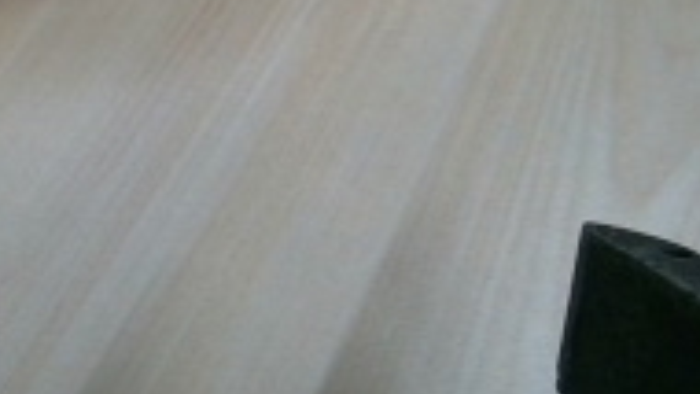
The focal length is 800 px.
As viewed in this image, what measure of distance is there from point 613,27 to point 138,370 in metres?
0.120

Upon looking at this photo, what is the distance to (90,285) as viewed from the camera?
12.8 cm

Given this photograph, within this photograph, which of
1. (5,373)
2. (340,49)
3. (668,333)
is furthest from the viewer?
(340,49)

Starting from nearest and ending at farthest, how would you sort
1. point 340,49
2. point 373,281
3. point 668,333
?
point 668,333
point 373,281
point 340,49

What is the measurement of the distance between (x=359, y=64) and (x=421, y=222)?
35mm

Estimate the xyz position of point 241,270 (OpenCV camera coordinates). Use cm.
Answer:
(-1.9, 1.3, 13.6)

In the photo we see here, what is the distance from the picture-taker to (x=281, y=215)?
0.142m

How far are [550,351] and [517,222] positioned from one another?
2.4cm

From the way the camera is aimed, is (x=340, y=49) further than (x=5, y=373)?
Yes

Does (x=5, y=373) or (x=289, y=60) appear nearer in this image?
(x=5, y=373)

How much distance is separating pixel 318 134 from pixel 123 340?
0.174 feet

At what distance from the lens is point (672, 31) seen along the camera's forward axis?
0.181m

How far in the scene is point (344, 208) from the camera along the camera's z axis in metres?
0.146

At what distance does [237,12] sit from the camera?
0.525 feet

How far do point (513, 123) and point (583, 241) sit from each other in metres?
0.070

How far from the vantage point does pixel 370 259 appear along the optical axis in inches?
5.60

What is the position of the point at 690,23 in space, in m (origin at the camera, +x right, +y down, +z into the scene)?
(0.070, -0.036, 0.184)

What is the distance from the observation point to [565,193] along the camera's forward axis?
157 mm

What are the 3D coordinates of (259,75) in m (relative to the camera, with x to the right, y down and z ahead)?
(-0.018, -0.023, 0.155)

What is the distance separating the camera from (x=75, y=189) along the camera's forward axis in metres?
0.135

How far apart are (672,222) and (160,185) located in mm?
94

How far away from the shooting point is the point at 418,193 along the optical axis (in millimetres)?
150

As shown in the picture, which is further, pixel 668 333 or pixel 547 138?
pixel 547 138
